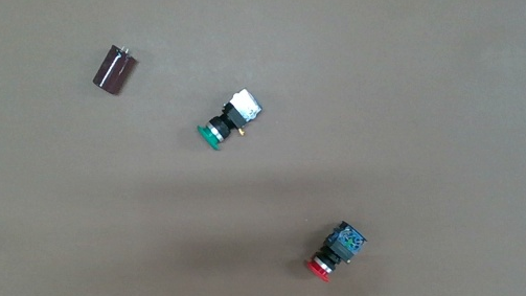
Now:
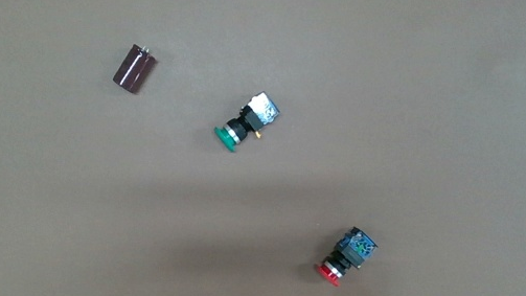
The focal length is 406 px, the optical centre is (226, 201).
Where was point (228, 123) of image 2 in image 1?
[210, 122]
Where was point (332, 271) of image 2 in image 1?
[321, 267]
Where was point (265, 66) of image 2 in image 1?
[246, 62]
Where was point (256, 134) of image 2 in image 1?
[240, 131]
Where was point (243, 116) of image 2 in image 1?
[225, 114]
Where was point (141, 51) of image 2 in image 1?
[120, 52]
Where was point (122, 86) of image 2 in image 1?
[103, 87]
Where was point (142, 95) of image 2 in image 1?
[124, 96]
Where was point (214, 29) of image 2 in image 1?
[194, 27]
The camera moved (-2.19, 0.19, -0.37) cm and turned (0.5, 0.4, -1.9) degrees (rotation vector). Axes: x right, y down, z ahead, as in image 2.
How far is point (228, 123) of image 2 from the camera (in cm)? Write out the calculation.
Same point in image 1: (210, 122)
Lens distortion: small
Corrected for the turn = (210, 122) rotated by (-0.5, -0.4, 1.9) degrees = (210, 125)
Shift in x = 210 − 228 = -18 px
Pixels from centre = 210 − 226 = -16 px
Depth = (focal length × move right − pixels from centre × move ahead) / shift = (406 × (-2.19) − (-16) × (-0.37)) / (-18) = (-889.14 − 5.92) / (-18) = -895.06 / (-18) = 49.7 cm
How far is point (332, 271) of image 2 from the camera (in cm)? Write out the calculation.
Same point in image 1: (321, 267)
Lens distortion: small
Corrected for the turn = (321, 267) rotated by (-0.5, -0.4, 1.9) degrees = (316, 274)
Shift in x = 316 − 332 = -16 px
Pixels from centre = 316 − 226 = 90 px
Depth = (focal length × move right − pixels from centre × move ahead) / shift = (406 × (-2.19) − 90 × (-0.37)) / (-16) = (-889.14 − (-33.3)) / (-16) = -855.84 / (-16) = 53.5 cm
